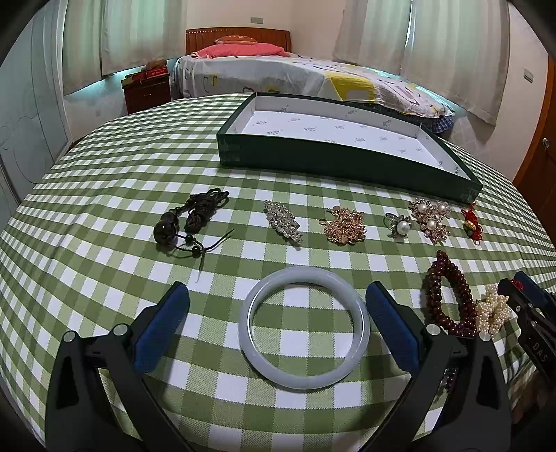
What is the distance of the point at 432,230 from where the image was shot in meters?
0.15

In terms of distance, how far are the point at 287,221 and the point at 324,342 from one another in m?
0.09

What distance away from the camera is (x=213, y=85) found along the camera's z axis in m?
1.00

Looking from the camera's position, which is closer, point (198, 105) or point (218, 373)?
point (218, 373)

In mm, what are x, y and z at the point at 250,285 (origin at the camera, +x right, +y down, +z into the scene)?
(-16, 35, 121)

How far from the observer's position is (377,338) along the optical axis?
9.9cm

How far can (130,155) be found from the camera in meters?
0.23

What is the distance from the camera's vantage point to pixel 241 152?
19.3 centimetres

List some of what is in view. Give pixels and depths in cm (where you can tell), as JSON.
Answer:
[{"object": "pale white jade bangle", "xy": [302, 374]}, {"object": "green checked tablecloth", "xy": [104, 264], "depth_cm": 11.6}, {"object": "shallow dark green box", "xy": [348, 163], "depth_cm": 19.1}, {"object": "dark cord necklace", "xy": [195, 219]}]

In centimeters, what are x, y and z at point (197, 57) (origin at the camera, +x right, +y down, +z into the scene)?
(-75.0, -154.4, 143.3)

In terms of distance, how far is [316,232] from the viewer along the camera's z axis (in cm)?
15.3

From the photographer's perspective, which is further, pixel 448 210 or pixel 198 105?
pixel 198 105

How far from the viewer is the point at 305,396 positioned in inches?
3.08

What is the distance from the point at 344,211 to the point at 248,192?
8.0 cm

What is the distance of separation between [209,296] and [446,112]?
1.76 m

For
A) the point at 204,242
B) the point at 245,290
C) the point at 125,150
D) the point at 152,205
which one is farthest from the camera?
the point at 125,150

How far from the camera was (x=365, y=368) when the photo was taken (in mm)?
87

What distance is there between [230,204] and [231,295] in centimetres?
7.8
